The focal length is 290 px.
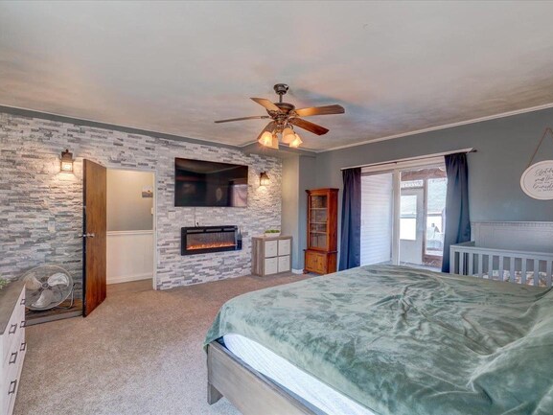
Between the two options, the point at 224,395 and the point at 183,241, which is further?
the point at 183,241

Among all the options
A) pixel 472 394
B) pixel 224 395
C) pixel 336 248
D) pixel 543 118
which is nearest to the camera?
pixel 472 394

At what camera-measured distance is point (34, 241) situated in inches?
149

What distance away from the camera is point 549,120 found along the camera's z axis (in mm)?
3516

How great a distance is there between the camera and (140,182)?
5.69m

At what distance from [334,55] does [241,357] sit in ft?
7.64

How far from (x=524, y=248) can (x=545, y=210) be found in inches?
20.4

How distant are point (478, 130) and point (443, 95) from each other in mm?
1321

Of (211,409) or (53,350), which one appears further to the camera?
(53,350)

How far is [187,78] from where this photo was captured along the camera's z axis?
2780 mm

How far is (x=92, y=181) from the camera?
3806 mm

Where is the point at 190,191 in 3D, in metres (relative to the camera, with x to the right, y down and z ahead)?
(-1.51, -0.28, 5.11)

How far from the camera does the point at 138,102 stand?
3413 mm

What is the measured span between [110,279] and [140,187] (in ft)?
5.80

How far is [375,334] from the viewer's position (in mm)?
1504

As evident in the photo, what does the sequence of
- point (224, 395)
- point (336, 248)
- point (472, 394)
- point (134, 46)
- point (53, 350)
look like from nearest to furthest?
1. point (472, 394)
2. point (224, 395)
3. point (134, 46)
4. point (53, 350)
5. point (336, 248)

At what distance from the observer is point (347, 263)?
18.3 feet

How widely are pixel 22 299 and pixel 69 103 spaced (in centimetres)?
226

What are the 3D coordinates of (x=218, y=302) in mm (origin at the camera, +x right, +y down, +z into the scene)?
(-828, 1360, 4207)

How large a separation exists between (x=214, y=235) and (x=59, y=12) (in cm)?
397

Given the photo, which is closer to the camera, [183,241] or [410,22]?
[410,22]

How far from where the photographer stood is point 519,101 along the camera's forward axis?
337cm

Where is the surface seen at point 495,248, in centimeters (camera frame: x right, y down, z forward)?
(268, 51, 363)
